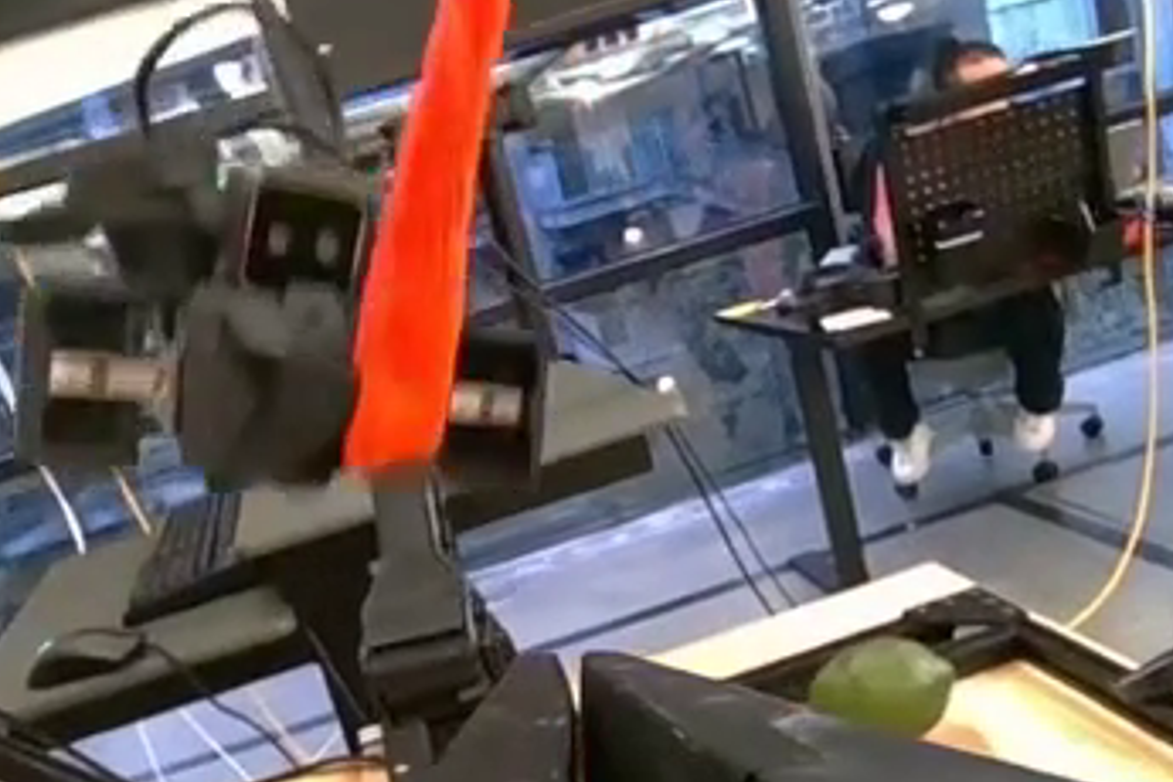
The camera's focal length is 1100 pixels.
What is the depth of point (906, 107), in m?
2.118
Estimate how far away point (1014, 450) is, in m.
3.454
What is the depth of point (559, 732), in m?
0.086
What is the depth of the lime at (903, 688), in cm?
61.6
